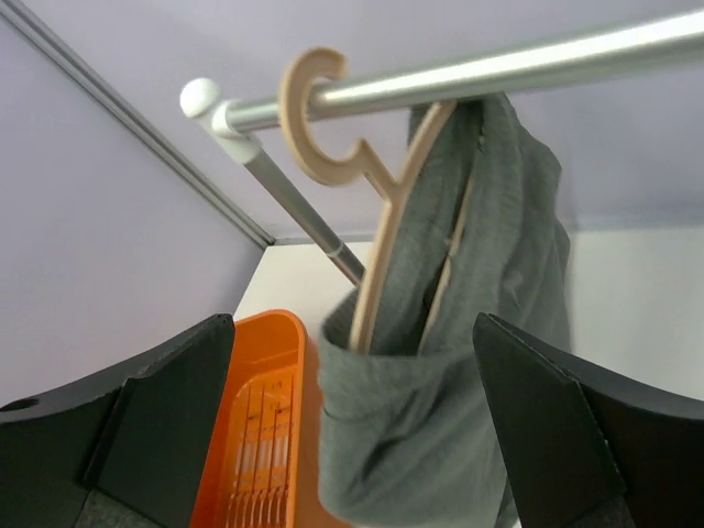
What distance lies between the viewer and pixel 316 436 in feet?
1.791

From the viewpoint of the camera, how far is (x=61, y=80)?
71.9cm

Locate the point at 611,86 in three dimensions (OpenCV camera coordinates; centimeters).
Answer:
(28.3, -20.3, 47.3)

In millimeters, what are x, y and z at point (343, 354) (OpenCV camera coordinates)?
(-8, 51, 257)

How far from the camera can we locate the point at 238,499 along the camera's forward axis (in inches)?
26.39

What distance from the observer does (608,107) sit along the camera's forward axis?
495mm

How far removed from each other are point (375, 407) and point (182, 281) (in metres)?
0.749

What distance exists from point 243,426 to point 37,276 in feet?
1.374

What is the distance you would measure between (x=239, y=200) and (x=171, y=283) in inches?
9.07

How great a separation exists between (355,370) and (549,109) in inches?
17.24

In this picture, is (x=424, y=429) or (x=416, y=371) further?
(x=424, y=429)

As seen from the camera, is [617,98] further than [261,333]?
No

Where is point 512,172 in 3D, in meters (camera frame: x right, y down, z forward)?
(0.129, -0.080, 0.356)

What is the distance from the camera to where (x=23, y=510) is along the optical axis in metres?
0.061

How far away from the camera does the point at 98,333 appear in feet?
2.528

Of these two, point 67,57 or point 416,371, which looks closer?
point 416,371

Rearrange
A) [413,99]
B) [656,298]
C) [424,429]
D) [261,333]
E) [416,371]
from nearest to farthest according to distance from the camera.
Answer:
[413,99]
[416,371]
[424,429]
[656,298]
[261,333]

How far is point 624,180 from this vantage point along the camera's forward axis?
57.6 centimetres

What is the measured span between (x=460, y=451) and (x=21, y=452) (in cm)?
35.8

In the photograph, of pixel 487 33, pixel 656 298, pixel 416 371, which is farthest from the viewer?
pixel 656 298

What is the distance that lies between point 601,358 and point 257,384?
0.554 m

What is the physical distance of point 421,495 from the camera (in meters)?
0.327

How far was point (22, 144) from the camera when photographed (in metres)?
0.676
